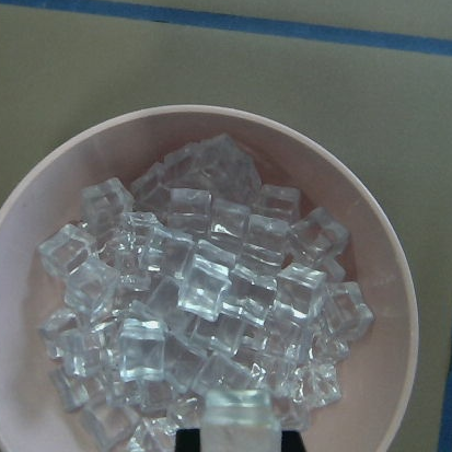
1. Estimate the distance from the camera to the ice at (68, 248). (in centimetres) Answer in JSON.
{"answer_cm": 27.9}
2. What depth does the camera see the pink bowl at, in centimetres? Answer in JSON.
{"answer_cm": 26.1}
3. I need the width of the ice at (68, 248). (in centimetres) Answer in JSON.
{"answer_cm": 2.9}
